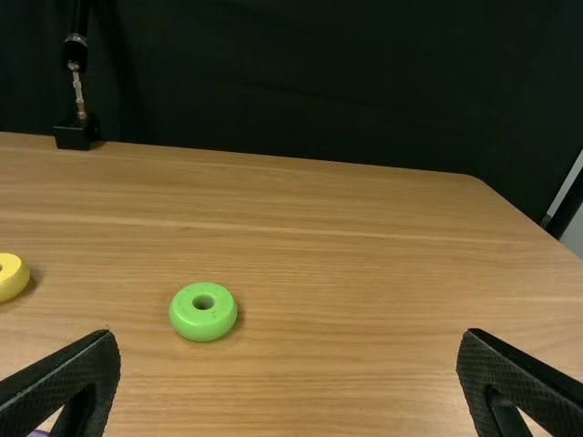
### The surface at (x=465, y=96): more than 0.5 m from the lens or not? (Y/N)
Y

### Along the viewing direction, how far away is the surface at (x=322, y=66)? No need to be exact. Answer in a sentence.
From where the picture was taken, the surface at (x=322, y=66) is about 61 cm away.

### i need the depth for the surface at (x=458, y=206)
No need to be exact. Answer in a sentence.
From the lens, the surface at (x=458, y=206) is about 55 cm away.

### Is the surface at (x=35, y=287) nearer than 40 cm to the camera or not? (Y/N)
Y

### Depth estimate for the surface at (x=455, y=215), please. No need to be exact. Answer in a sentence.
The estimated depth of the surface at (x=455, y=215) from the camera is 52 cm.

